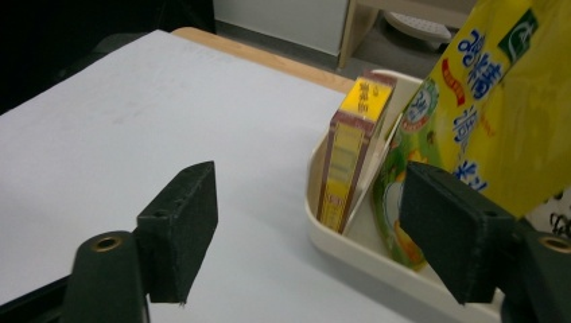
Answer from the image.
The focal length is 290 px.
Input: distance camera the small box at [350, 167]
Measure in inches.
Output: 7.1 in.
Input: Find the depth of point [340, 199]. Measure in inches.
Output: 8.1 in.
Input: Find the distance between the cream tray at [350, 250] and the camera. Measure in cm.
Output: 20.3 cm.
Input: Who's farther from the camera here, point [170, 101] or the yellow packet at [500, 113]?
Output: Point [170, 101].
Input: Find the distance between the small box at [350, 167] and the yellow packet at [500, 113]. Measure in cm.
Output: 7.9 cm.
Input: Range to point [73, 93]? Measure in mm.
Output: 361 mm.
